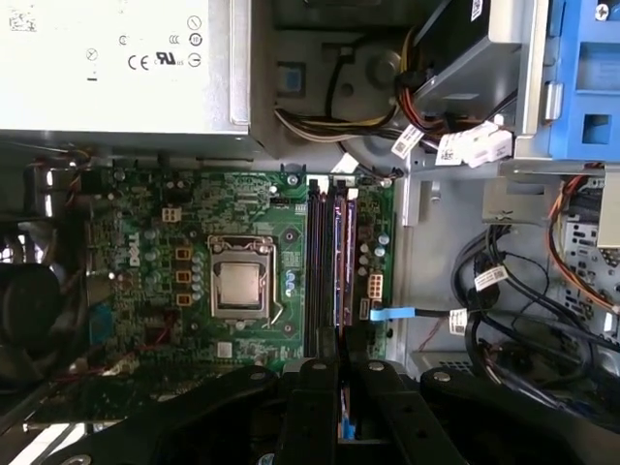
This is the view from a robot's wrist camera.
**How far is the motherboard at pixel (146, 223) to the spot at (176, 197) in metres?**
Somewhere around 0.032 metres.

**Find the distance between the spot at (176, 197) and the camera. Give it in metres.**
0.294 metres or so.

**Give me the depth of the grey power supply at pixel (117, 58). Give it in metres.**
Depth: 0.146 metres.

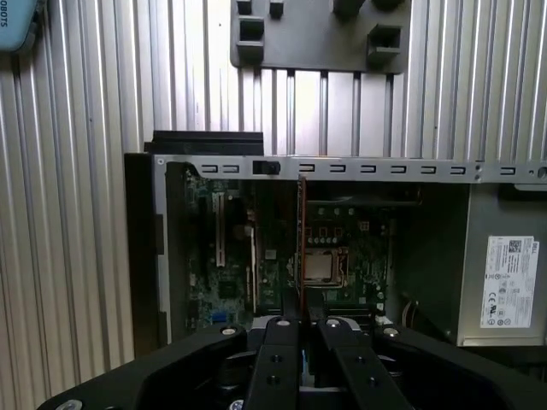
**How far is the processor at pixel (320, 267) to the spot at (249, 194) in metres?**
Somewhere around 0.124 metres.

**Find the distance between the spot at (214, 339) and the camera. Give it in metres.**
0.109 metres or so.

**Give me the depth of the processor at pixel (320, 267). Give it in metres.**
Depth: 0.411 metres.

